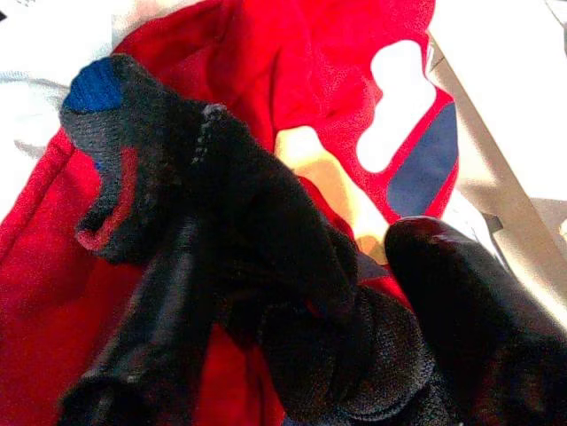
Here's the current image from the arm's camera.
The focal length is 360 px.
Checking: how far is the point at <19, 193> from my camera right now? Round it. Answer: The scene depth at the point at <19, 193> is 0.11m.
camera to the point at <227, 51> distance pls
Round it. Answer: From where the picture was taken, the point at <227, 51> is about 0.15m away.
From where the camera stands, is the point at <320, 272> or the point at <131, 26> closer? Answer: Checking the point at <320, 272> against the point at <131, 26>, the one with less depth is the point at <320, 272>.
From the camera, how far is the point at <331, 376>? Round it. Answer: The distance from the camera to the point at <331, 376> is 0.09m.
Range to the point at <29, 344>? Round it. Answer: Along the camera's viewing axis, the point at <29, 344> is 0.10m out.
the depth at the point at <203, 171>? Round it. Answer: Seen from the camera, the point at <203, 171> lies at a depth of 0.08m.
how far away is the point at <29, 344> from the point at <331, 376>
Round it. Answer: The distance from the point at <331, 376> to the point at <29, 344> is 0.08m.
